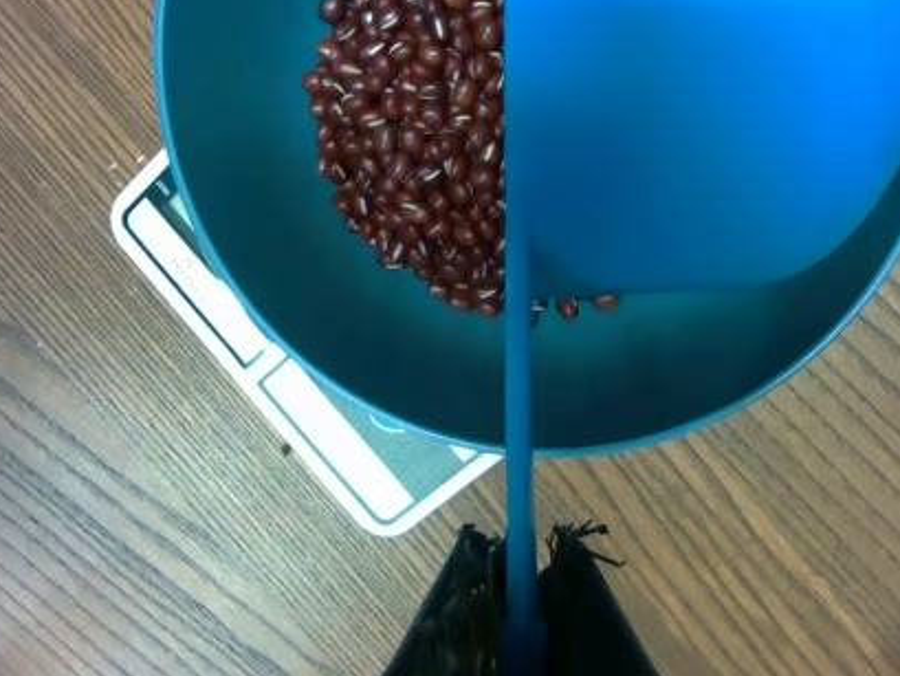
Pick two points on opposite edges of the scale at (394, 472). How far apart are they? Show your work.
Physical size ≈ 15.3 cm
Edges: (115, 202), (443, 503)
Size in pixels = √((443 - 115)² + (503 - 202)²) = 445 px
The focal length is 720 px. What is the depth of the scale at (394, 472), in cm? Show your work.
Depth = focal length × physical size / size in pixels = 720 × 15.3 / 445 = 24.8 cm
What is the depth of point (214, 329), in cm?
24.5
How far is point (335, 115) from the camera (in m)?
0.20
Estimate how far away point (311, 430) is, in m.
0.25
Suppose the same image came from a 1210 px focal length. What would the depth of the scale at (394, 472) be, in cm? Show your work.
Depth = focal length × physical size / size in pixels = 1210 × 15.3 / 445 = 41.6 cm
